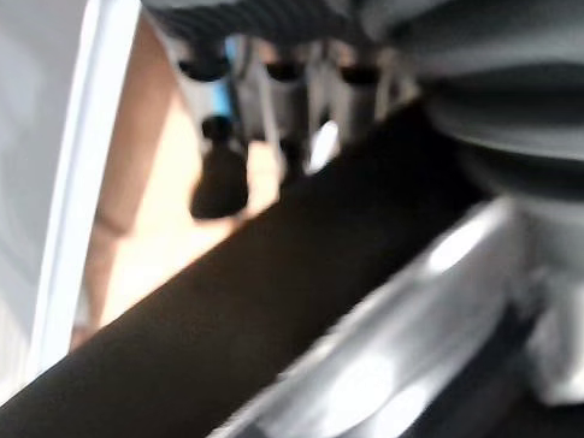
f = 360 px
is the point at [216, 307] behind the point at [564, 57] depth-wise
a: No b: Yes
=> b
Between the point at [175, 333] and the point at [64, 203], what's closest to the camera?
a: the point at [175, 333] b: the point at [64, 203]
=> a
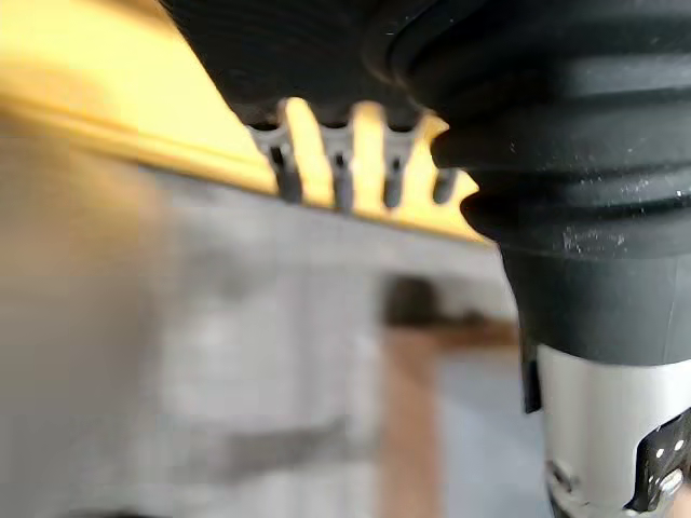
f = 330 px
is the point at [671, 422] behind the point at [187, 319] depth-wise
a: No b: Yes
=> a
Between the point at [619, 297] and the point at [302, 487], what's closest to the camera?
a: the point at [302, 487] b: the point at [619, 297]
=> b
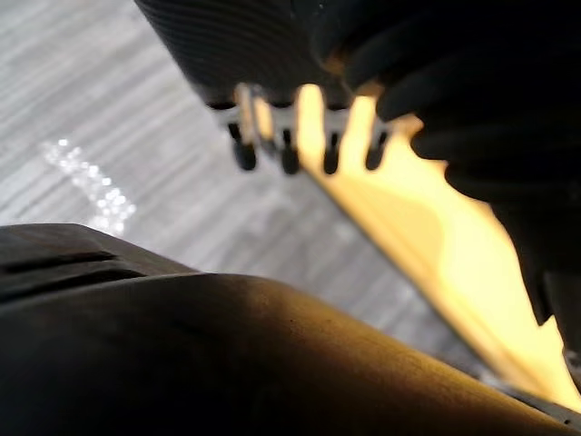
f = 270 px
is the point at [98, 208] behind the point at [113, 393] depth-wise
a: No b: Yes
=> b
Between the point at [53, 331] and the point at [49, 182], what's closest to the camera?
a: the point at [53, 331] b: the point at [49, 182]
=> a
